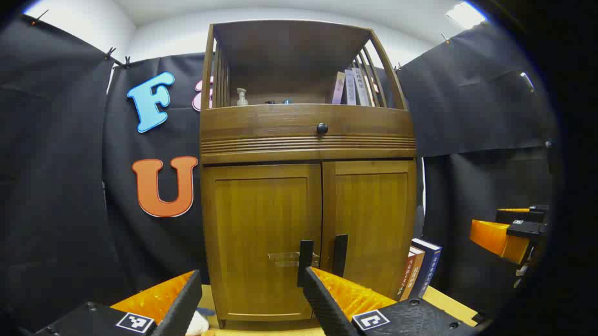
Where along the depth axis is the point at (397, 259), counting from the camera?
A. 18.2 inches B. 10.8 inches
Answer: A
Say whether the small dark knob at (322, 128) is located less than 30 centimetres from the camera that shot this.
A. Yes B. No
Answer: B
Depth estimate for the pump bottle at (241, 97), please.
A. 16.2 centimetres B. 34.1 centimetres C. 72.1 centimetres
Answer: C
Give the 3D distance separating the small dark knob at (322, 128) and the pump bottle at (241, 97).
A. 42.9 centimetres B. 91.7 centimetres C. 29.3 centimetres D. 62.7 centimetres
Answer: A
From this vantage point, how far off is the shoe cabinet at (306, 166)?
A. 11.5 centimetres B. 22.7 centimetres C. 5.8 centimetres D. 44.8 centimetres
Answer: D
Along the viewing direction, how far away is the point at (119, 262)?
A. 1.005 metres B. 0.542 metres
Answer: B
